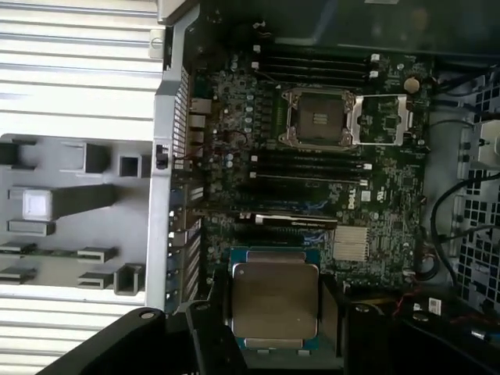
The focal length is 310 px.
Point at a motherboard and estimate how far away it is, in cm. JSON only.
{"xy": [311, 163], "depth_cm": 39.8}
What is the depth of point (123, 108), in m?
0.418
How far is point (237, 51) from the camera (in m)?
0.391
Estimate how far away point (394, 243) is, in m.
0.407
